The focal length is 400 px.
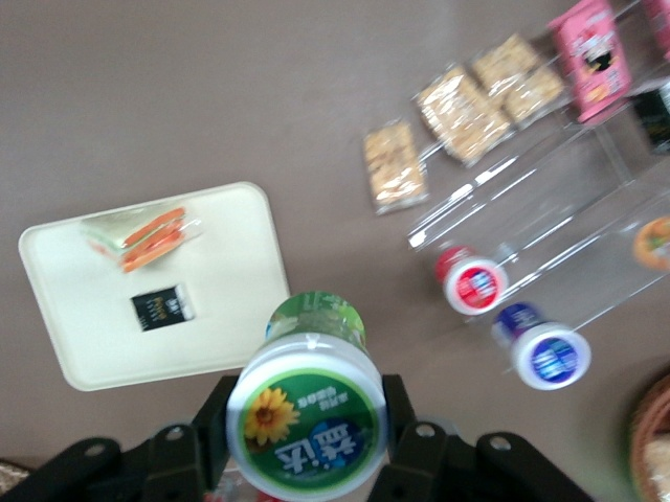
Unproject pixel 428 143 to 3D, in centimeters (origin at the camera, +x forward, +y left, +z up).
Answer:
(53.3, -11.8, 14.3)

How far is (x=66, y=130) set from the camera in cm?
56.5

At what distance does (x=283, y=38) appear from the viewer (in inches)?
20.45

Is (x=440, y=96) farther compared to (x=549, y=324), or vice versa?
(x=440, y=96)

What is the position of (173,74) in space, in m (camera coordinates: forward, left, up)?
(0.539, 0.224, 0.239)

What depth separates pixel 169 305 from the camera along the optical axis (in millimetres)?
579

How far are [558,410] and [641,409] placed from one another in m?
0.106

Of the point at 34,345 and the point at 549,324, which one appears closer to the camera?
the point at 549,324

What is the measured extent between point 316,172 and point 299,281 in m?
0.159

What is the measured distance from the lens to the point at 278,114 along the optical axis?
540 millimetres

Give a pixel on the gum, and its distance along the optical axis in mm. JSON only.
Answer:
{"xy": [310, 413], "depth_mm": 130}

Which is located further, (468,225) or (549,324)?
(468,225)

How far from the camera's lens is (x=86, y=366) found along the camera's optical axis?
63.5cm

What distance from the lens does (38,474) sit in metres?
0.091

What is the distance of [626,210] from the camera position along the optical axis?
1.744 feet

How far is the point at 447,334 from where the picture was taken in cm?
58.6

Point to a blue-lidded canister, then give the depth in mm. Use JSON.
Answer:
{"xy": [544, 357], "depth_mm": 341}

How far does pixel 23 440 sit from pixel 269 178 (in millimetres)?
619

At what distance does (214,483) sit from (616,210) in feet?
1.949
